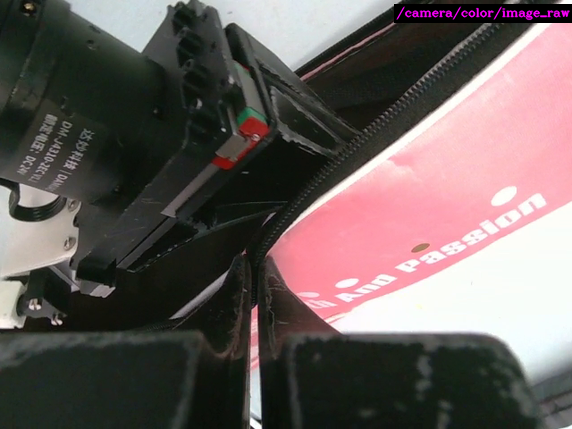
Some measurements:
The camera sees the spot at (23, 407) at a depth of 1 inch.
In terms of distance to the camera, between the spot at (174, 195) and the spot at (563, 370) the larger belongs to the spot at (563, 370).
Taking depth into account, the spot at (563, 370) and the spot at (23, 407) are 13 inches apart.
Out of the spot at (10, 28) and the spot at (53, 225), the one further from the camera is the spot at (53, 225).
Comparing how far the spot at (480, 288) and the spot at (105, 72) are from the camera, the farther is the spot at (480, 288).
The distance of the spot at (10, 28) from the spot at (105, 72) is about 1 inch.
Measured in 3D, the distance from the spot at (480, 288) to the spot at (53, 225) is 10 inches.
